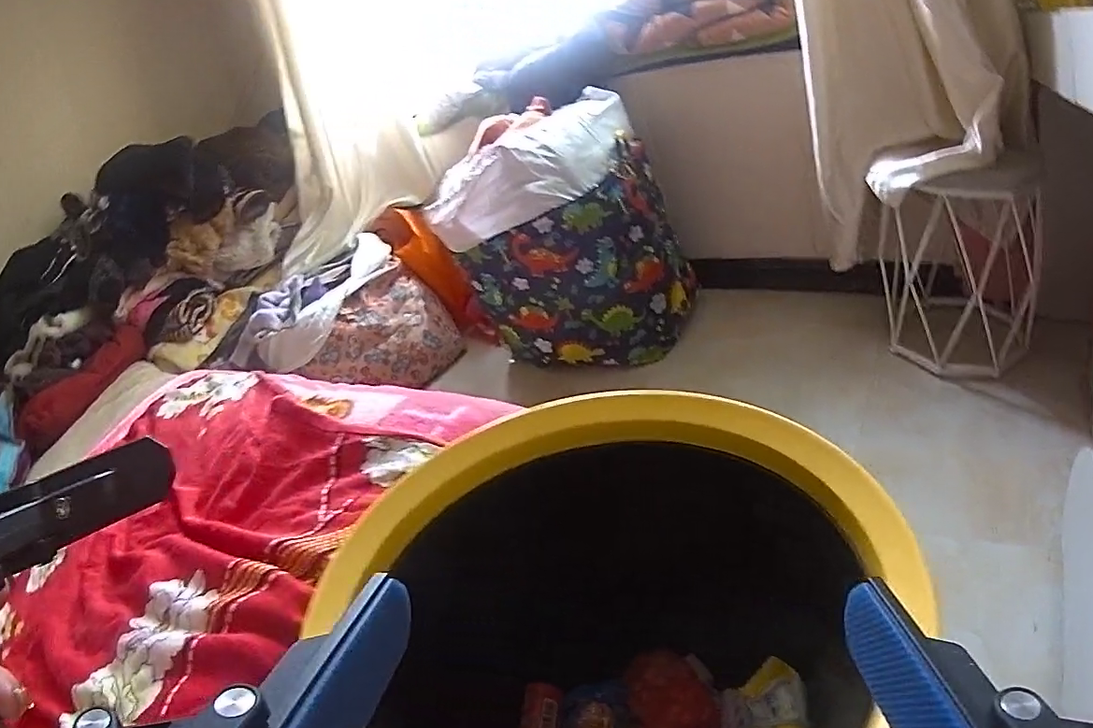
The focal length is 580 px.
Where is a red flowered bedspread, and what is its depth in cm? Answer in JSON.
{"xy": [177, 605], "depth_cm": 29.6}
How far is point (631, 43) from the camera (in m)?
1.189
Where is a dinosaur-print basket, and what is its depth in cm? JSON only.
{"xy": [587, 284], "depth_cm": 120.5}
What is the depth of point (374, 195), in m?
1.584
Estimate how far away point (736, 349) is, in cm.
132.6
